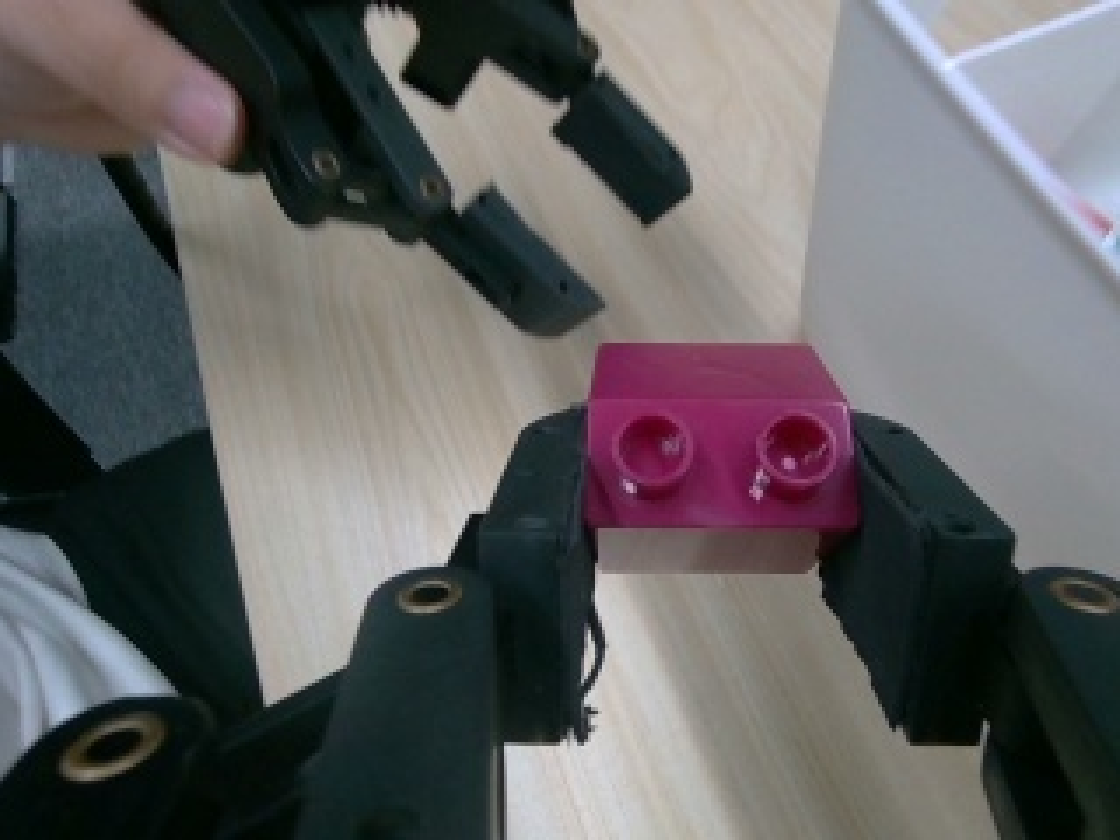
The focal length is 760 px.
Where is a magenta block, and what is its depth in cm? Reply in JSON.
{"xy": [719, 418], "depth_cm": 9.1}
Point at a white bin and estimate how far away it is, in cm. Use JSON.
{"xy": [995, 334], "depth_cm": 15.0}
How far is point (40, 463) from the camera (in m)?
0.43
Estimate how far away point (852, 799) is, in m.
0.21
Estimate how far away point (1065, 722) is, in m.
0.06
